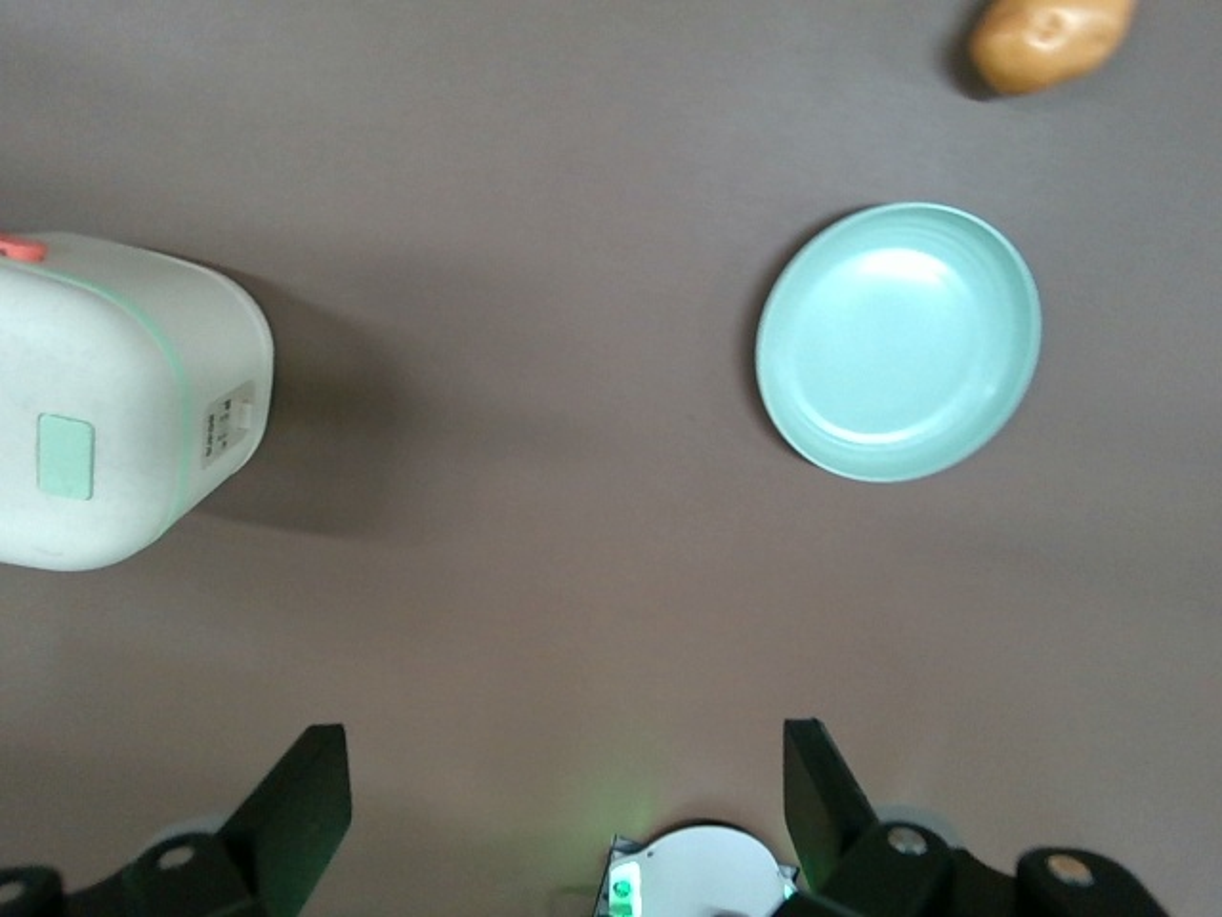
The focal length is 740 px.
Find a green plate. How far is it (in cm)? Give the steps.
Pixel: (898, 344)
Endpoints: (757, 341), (1039, 341)
Size in the image = 1039 - 757 = 282 px
Actual size: about 20.0 cm
Distance = focal length * actual size / size in the image = 740 * 20.0 / 282 = 52.5 cm
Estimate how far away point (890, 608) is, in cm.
61.5
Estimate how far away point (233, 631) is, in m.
0.614
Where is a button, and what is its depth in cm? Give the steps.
Pixel: (65, 440)
Endpoints: (39, 457), (92, 457)
Size in the image = 92 - 39 = 53 px
Actual size: about 2.6 cm
Distance = focal length * actual size / size in the image = 740 * 2.6 / 53 = 36.3 cm
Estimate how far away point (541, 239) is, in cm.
51.1
